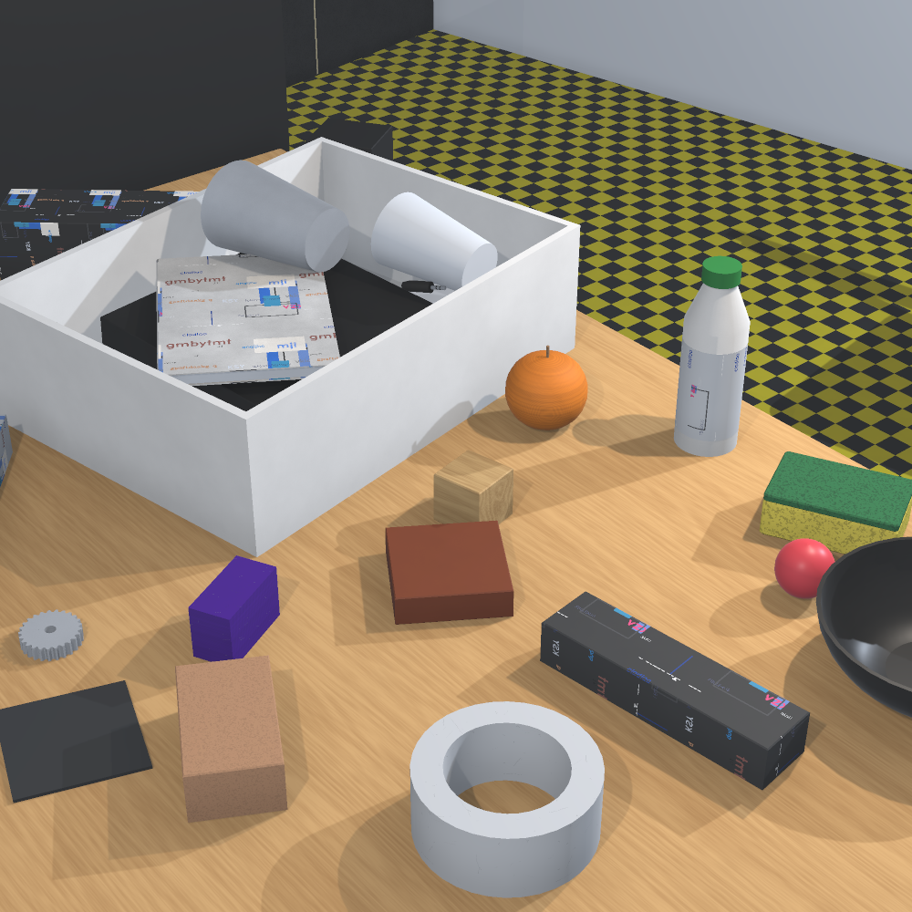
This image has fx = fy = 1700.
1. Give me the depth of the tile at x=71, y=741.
1083 mm
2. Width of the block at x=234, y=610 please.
53 mm
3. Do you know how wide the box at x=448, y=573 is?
85 mm
